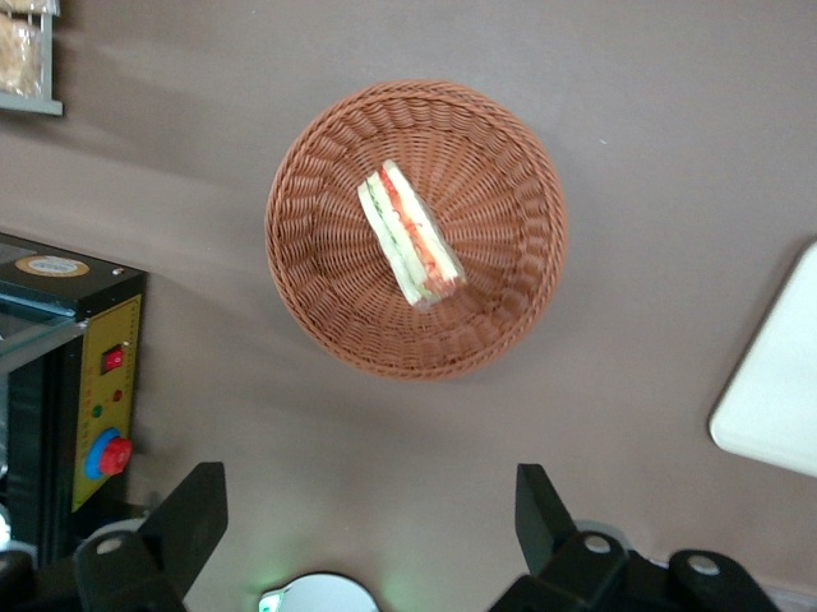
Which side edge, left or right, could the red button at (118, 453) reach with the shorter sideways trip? Left.
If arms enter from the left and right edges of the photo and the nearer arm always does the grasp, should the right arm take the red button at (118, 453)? No.
